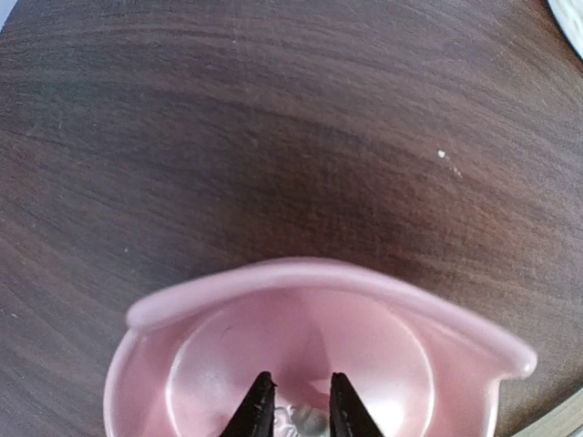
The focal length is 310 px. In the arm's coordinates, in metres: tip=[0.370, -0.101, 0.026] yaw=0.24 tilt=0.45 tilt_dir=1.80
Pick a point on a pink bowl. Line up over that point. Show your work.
Pink bowl: at (425, 363)
Going straight down, the gripper lands at: (303, 369)
Gap right in the picture ≈ 0.049 m
Gap up in the picture ≈ -0.002 m
Picture right, in the arm's axes = (cos(yaw), sin(yaw)) = (cos(0.24), sin(0.24)) = (0.971, 0.238)
Picture up, in the arm's axes = (-sin(yaw), cos(yaw)) = (-0.238, 0.971)
Move = gap right × picture right + gap up × picture up = 0.049 × (0.971, 0.238) + (-0.002) × (-0.238, 0.971) = (0.048, 0.010) m
Goal = tip + move = (0.370, -0.101) + (0.048, 0.010) = (0.418, -0.091) m
Distance to move = √(0.048² + 0.010²) = 0.049 m
Lined up before the move (within 0.02 m)? 0.049 ≥ 0.02, so no
